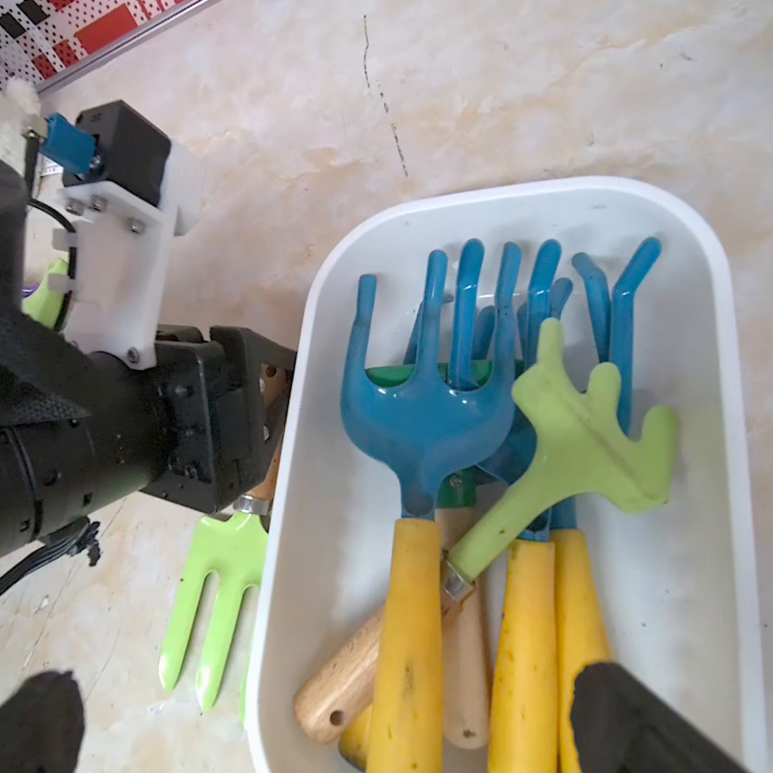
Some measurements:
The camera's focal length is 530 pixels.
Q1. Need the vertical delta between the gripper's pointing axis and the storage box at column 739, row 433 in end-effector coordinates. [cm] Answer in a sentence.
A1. Shift 0.6 centimetres up to line up.

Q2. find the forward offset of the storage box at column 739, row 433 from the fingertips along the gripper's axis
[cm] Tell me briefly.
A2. Around 8.6 centimetres to go.

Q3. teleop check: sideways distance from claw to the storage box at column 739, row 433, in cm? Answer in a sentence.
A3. I'd say 13.2 centimetres to the right.

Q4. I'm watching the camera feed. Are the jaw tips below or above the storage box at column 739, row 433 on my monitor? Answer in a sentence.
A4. The jaw tips appear below the storage box at column 739, row 433 in the image.

